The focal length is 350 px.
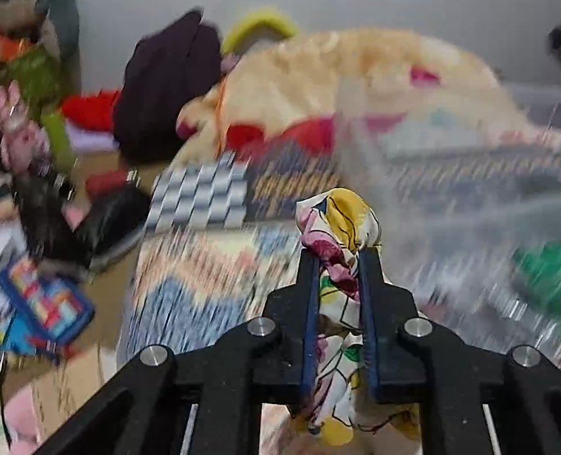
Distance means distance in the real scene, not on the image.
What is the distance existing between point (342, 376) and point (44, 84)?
1.623 metres

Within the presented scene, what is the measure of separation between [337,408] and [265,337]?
3.4 cm

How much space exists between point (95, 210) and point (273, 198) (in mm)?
489

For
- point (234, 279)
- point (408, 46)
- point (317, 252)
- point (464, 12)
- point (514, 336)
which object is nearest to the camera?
point (317, 252)

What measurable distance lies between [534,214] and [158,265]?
0.249m

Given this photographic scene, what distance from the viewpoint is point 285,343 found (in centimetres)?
7.9

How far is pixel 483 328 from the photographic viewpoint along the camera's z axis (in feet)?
0.520

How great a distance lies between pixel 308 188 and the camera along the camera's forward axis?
295mm

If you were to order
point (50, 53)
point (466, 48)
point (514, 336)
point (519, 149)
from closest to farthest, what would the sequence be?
point (514, 336)
point (519, 149)
point (50, 53)
point (466, 48)

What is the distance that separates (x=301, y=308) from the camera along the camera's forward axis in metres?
0.090

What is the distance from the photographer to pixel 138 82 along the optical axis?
29.40 inches

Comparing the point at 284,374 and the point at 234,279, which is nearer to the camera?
the point at 284,374

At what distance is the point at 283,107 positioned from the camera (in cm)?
68.2

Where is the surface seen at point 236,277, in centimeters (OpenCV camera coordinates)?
(-3.0, 3.5, 23.8)

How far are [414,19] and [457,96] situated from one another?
4.810 feet

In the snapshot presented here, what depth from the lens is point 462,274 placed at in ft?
0.654

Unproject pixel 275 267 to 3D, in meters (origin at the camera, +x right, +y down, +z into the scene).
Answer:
(-0.004, 0.028, 0.242)

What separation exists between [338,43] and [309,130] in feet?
1.356

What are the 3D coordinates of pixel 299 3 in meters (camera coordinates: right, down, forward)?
(0.051, -0.967, 1.313)

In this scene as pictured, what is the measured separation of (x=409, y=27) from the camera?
4.573 ft

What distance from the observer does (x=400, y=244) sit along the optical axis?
0.535 ft

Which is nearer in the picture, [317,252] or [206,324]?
[317,252]

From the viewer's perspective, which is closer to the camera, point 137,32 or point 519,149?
point 519,149
